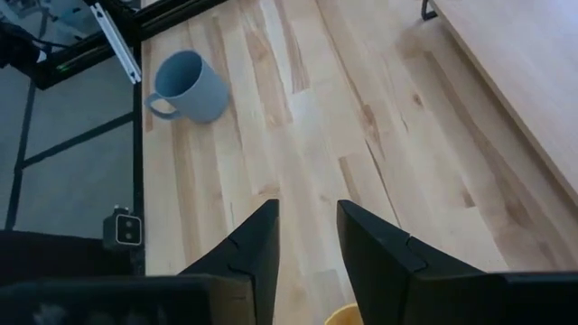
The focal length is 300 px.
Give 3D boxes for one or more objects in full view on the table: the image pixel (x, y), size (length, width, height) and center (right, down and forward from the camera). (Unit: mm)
blue-gray mug: [196, 92]; [104, 91, 89]; [-153, -112, 470] mm

